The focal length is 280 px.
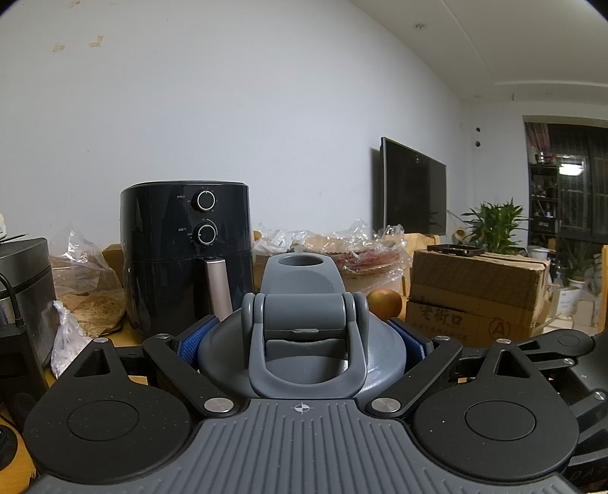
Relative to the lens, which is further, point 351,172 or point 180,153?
point 351,172

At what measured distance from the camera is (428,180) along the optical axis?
1.794 m

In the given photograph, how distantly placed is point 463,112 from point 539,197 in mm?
1343

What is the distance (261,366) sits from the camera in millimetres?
75

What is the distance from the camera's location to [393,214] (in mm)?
1537

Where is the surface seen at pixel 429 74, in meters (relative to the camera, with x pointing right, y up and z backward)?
(1.135, 1.622, -1.949)

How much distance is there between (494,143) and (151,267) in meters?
3.467

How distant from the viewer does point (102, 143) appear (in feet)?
2.148

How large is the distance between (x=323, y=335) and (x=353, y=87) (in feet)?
5.245

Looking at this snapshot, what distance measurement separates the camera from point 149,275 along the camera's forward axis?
0.433 metres

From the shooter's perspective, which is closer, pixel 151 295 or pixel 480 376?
pixel 480 376

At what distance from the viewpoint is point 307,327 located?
89 mm

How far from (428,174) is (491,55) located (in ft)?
4.456

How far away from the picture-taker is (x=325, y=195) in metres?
1.305

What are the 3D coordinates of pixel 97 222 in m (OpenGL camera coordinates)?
(-0.612, 0.101, -0.687)

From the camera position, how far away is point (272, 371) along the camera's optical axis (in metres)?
0.083

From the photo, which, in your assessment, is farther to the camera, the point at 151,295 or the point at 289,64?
the point at 289,64
